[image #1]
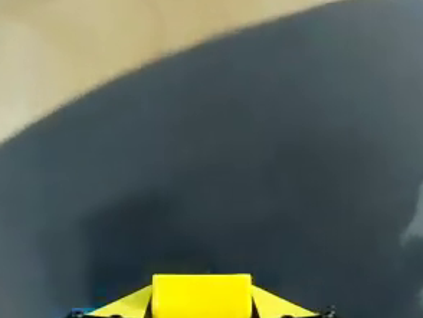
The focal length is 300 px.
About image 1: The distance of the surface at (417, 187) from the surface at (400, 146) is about 47 mm.
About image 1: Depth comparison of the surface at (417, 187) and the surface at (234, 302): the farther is the surface at (417, 187).
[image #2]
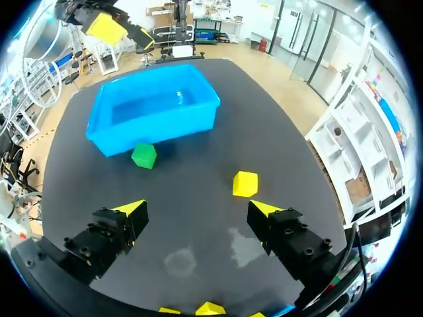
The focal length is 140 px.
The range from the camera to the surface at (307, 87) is 1950 mm.
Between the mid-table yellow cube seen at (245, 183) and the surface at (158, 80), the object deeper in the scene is the surface at (158, 80).
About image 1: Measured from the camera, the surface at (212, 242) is 278 mm away.
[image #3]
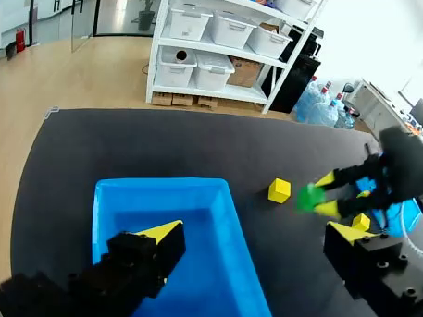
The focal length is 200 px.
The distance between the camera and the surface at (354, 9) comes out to 1341 mm.
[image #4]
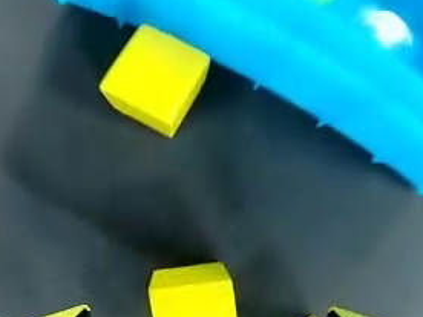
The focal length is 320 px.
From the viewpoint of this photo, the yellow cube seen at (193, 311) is 105 mm away.
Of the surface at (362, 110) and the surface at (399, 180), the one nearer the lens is the surface at (362, 110).
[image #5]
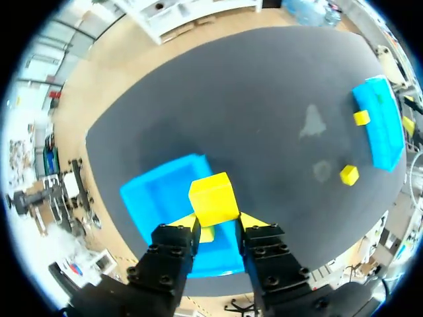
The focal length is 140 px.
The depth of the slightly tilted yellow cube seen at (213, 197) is 103 mm.
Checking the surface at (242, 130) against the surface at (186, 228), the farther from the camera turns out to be the surface at (242, 130).
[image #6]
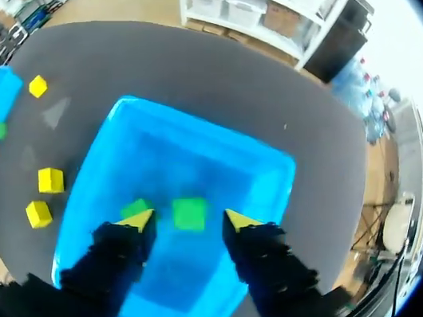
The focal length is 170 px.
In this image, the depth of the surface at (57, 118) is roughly 187 mm.
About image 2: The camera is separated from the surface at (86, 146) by 234 mm.
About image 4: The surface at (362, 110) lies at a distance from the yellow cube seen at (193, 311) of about 95 mm.
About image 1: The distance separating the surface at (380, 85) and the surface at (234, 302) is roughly 284 mm.
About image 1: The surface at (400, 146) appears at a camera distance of 270 mm.
